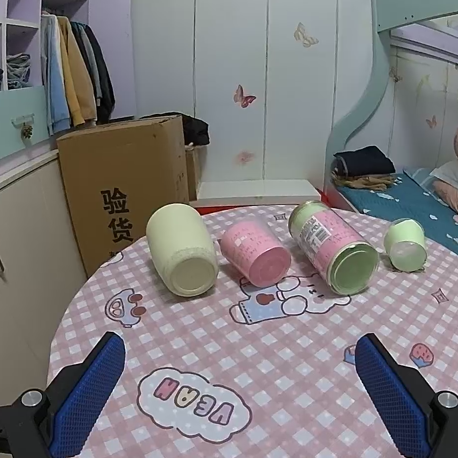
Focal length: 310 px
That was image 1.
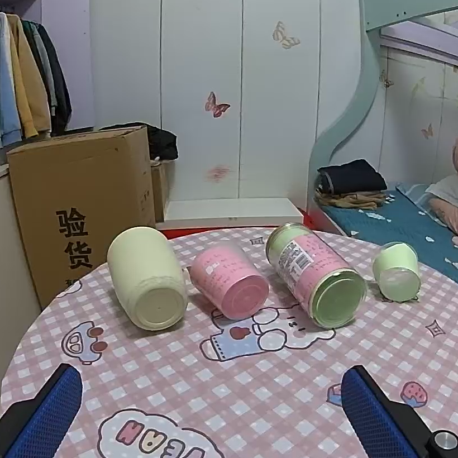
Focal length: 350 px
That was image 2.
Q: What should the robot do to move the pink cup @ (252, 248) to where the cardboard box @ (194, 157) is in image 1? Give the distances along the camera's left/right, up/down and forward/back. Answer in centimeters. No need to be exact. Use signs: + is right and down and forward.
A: (-23, -45, +107)
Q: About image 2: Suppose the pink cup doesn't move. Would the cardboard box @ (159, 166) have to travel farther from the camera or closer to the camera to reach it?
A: closer
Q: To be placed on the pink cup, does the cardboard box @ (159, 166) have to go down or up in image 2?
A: down
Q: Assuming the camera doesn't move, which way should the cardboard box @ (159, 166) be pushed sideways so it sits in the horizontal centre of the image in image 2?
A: right
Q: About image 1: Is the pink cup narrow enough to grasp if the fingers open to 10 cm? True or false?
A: True.
